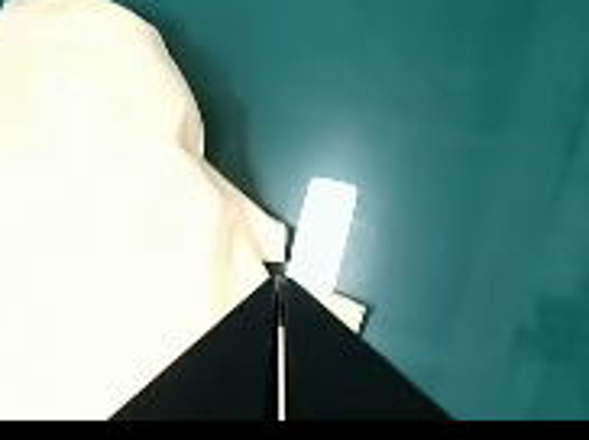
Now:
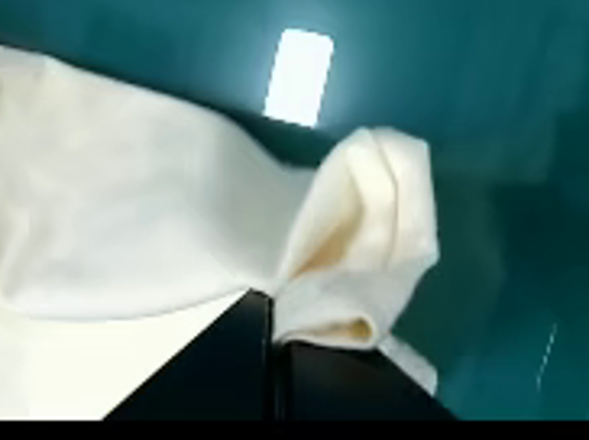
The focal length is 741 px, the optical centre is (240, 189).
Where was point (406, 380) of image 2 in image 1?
on the gripper
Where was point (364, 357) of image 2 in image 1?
on the gripper
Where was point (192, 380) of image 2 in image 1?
on the gripper
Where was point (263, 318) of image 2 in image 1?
on the gripper
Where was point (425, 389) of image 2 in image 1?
on the gripper
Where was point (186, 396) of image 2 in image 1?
on the gripper
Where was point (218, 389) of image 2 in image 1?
on the gripper
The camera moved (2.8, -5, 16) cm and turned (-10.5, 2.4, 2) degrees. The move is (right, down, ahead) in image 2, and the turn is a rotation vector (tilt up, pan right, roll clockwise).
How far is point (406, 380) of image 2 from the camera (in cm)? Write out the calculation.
Same point in image 1: it moves with the camera, so can't triangulate
Estimated depth ≈ 11.8 cm
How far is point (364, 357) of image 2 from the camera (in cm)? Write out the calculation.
Same point in image 1: it moves with the camera, so can't triangulate
Estimated depth ≈ 12.7 cm
